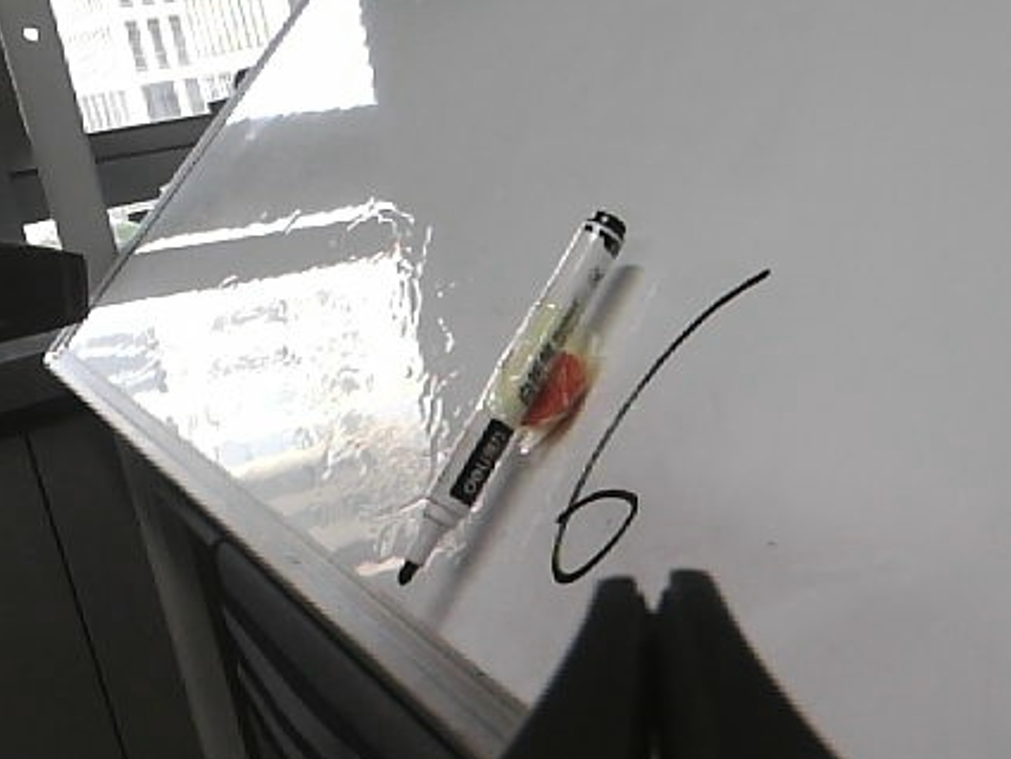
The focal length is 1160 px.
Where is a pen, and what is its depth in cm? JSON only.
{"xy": [526, 362], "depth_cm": 37.4}
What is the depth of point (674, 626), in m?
0.099
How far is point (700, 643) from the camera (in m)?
0.096
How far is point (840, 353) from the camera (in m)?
0.317
